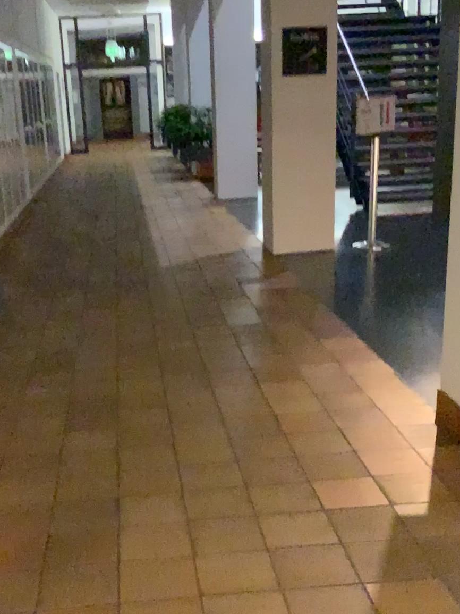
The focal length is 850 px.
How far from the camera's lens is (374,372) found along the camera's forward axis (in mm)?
4606

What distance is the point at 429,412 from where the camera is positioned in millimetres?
3966

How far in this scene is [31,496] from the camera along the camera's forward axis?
3.28 m

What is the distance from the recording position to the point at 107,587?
262cm

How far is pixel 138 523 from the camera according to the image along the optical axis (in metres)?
3.04

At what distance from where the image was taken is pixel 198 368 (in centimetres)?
482

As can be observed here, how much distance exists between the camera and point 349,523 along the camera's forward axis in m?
2.99

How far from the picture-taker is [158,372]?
15.7 ft

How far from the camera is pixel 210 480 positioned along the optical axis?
340 centimetres
